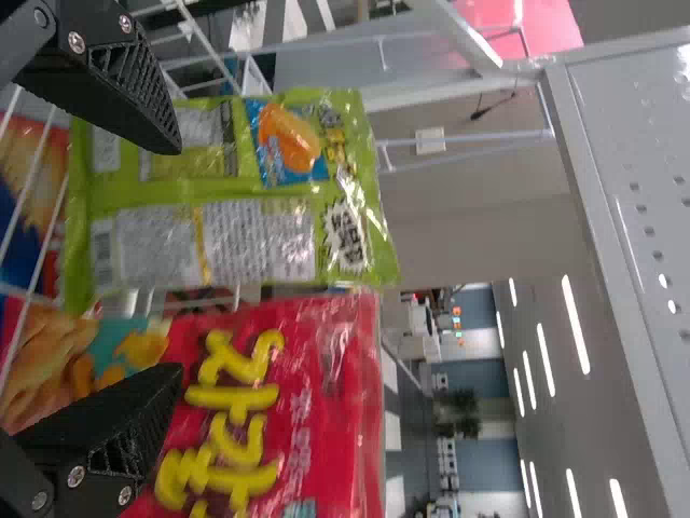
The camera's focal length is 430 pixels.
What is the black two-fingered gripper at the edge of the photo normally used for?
It is used for grasping and holding objects.

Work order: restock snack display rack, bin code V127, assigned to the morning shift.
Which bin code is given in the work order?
V127

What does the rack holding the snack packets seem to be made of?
White-coated metal wire

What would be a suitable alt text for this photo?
A black gripper reaches toward colourful snack packets on a white wire rack in a large indoor room.

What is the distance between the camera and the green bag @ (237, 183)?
28.7 cm

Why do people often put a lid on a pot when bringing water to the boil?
A lid traps heat and steam, so the water boils faster.

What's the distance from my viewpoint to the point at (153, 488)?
19.3 cm

